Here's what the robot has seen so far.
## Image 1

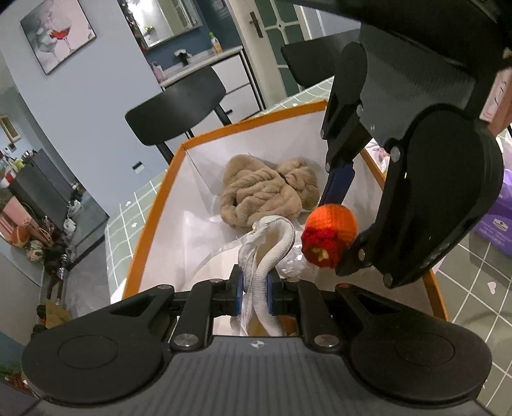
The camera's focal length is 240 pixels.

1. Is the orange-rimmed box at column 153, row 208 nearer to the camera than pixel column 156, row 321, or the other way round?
Pixel column 156, row 321
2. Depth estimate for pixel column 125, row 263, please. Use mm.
349 mm
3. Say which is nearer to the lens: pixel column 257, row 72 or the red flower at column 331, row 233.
The red flower at column 331, row 233
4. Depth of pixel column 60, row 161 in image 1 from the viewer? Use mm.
2649 mm
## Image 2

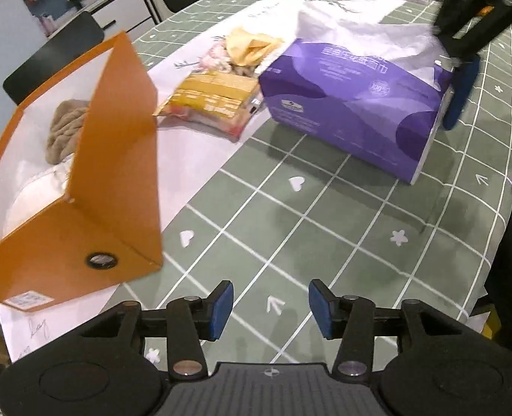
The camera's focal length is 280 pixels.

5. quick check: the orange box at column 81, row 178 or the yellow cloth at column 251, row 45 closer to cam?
The orange box
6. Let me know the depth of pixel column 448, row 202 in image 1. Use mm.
61 mm
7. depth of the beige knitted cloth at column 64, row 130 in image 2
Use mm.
277 mm
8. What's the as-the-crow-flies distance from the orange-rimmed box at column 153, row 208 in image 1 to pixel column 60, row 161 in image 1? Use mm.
3823 mm
